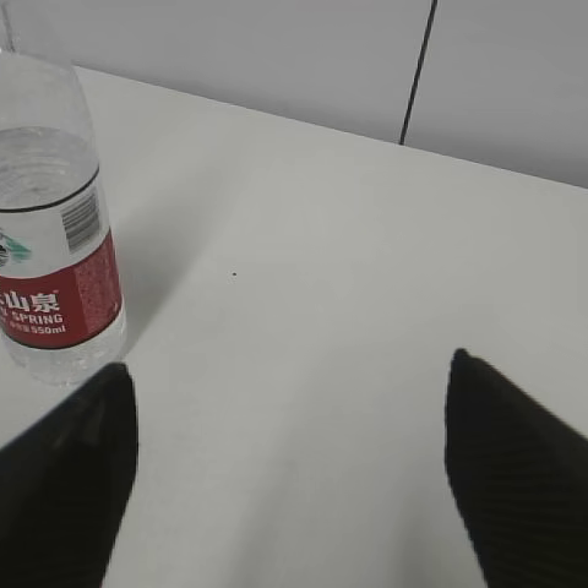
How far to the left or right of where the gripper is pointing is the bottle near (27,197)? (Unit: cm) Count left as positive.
+11

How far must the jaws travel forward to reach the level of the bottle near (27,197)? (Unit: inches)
6

